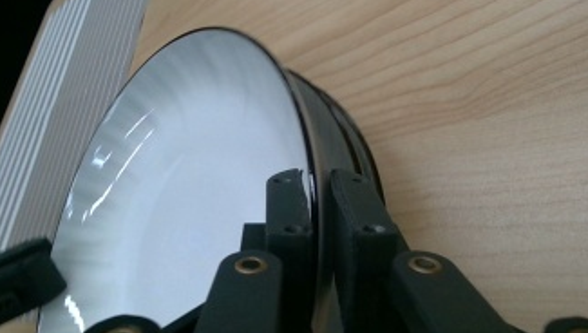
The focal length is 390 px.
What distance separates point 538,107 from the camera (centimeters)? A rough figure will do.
about 13 centimeters
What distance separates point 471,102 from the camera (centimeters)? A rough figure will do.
about 15 centimeters
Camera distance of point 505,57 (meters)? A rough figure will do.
about 0.15 meters
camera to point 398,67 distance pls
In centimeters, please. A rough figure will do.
about 17 centimeters
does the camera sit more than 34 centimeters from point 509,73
nope
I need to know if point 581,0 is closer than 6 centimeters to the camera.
nope
